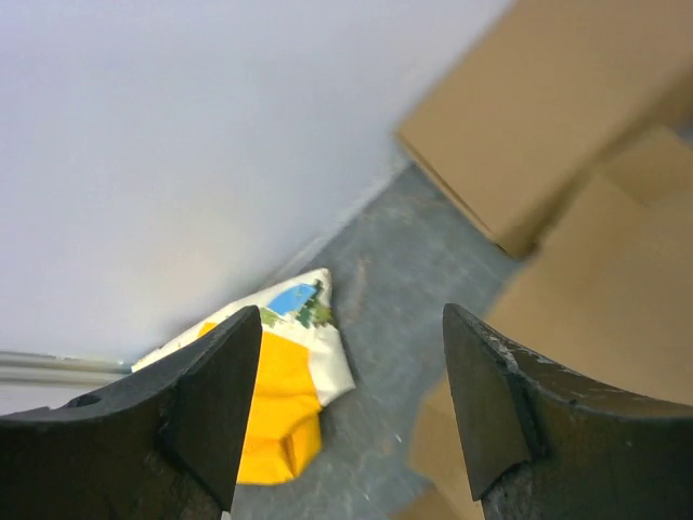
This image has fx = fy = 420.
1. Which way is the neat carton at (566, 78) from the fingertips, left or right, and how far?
Something like 7.5 inches right.
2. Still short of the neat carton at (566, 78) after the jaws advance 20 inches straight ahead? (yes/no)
No.
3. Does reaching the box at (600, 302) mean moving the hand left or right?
Right, as far as I can tell.
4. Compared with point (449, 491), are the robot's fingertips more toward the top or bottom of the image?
The robot's fingertips are nearer the top of the image than point (449, 491).
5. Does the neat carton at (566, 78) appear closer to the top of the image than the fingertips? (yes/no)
Yes.
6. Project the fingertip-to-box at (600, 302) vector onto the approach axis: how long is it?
Something like 4.7 inches.
